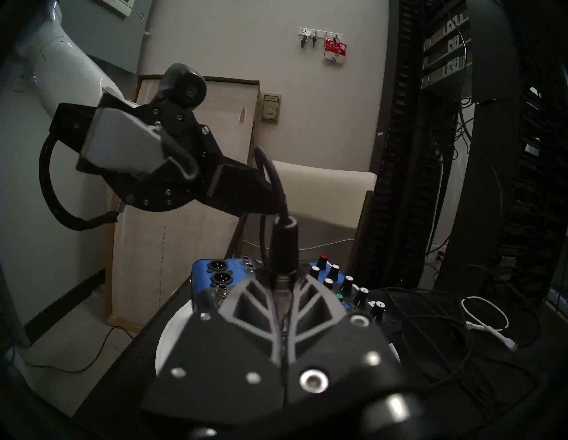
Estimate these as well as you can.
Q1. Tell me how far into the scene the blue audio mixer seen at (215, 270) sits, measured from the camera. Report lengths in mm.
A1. About 225 mm.

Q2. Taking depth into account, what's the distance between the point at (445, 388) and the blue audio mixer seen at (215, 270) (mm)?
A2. About 275 mm.

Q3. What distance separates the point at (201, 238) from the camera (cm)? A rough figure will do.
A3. About 96 cm.

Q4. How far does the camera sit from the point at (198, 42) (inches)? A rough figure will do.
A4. About 38 in.

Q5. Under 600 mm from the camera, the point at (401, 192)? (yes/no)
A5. No.

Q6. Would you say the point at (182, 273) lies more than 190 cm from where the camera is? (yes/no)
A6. No.

